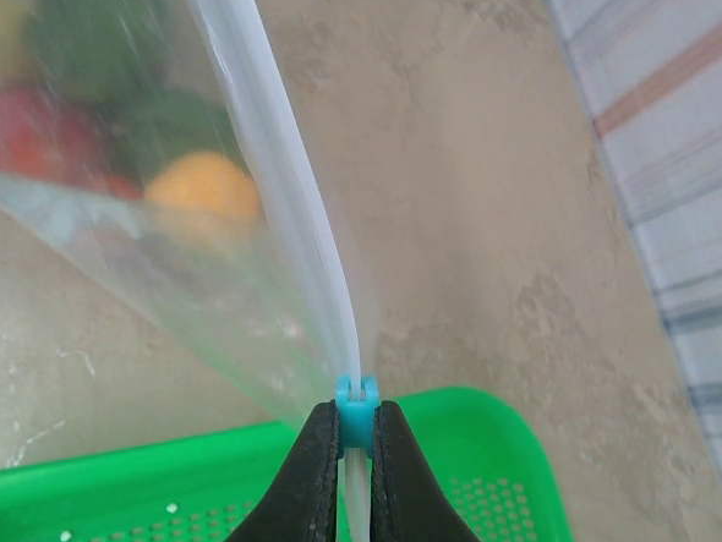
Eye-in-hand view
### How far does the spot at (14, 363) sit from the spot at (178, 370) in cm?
10.3 cm

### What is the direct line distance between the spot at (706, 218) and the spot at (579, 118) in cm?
18.9 cm

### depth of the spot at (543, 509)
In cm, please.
31.2 cm

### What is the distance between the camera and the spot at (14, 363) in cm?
30.9 cm

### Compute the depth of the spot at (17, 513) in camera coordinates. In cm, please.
26.8 cm

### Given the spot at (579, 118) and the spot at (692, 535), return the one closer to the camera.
the spot at (692, 535)

